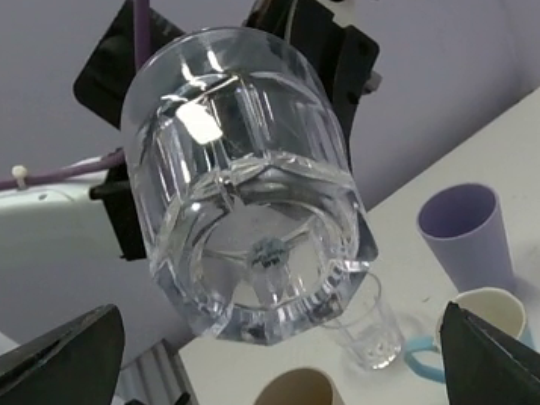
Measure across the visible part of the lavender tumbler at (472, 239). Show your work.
Actual size ≈ 7.7 cm
Edge pixels: (430, 248), (504, 234)
Size in the image = √((504 - 430)² + (248 - 234)²) = 75 px
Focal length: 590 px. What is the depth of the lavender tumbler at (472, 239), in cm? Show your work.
Distance from the camera = focal length · actual size / size in the image = 590 · 7.7 / 75 = 60.6 cm
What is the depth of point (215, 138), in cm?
17.1
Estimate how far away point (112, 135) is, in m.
0.759
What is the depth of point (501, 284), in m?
0.650
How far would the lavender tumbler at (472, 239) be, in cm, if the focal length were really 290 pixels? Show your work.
Distance from the camera = focal length · actual size / size in the image = 290 · 7.7 / 75 = 29.8 cm
